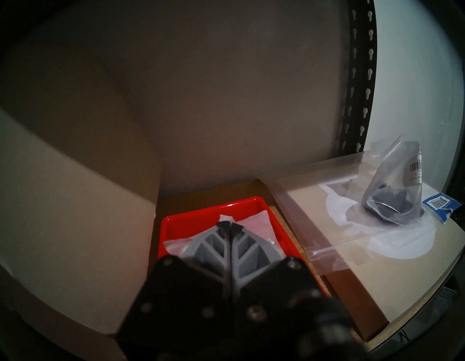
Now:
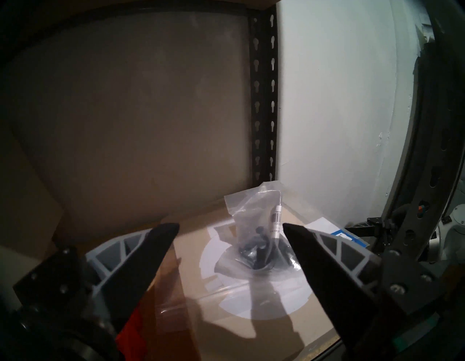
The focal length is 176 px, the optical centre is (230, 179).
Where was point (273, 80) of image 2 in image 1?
[371, 49]
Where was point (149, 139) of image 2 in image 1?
[251, 95]
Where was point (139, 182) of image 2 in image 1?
[234, 140]
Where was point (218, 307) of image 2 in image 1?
[366, 249]
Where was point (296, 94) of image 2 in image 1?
[383, 67]
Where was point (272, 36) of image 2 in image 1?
[370, 11]
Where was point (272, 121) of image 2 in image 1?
[368, 88]
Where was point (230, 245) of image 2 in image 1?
[350, 199]
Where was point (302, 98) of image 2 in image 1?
[388, 72]
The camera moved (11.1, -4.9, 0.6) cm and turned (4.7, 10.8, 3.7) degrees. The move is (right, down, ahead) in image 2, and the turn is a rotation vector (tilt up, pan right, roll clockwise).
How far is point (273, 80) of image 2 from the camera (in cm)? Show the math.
In image 1: (371, 49)
Lens distortion: too large to triangulate
Estimated depth ≈ 31.2 cm
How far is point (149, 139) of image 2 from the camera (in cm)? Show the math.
In image 1: (251, 95)
Lens distortion: small
Corrected for the turn = (251, 95) rotated by (-4.7, -10.8, -3.7) degrees = (213, 112)
Shift in x = 213 - 149 = 64 px
Pixels from centre = 213 - 230 = -17 px
Depth = (focal length * move right - pixels from centre * move ahead) / shift = (176 * 11.1 - (-17) * 0.6) / 64 = (1953.6 - (-10.2)) / 64 = 1963.8 / 64 = 30.7 cm
